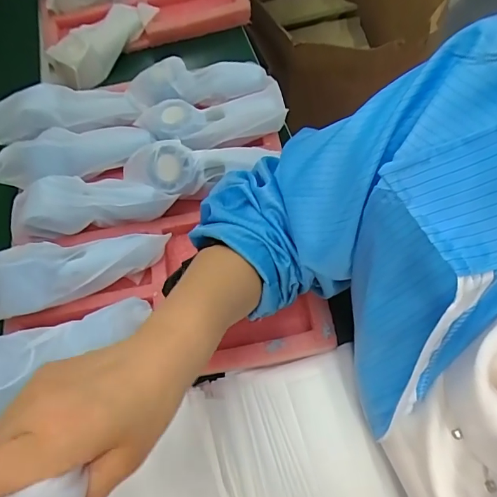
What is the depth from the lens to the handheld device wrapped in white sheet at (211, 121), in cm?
54.2
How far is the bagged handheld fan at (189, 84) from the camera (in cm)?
57.0
